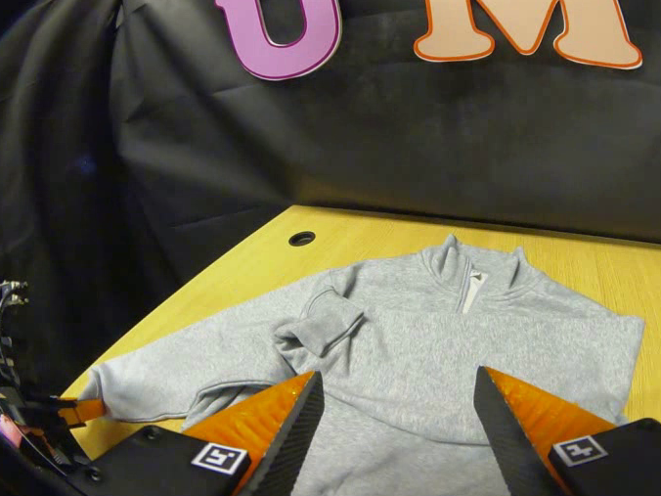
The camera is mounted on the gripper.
I need to know: is pixel (426, 394) nearer the camera than pixel (435, 120) is? Yes or no? yes
I need to know: is pixel (225, 35) nearer the camera than pixel (426, 44) is? Yes or no? no
I need to know: is pixel (231, 207) nearer the camera than pixel (257, 35) is? Yes or no? no
Estimate how far from the lens pixel (385, 198) is. Answer in a sentence. The picture puts pixel (385, 198) at a depth of 58.0 centimetres.
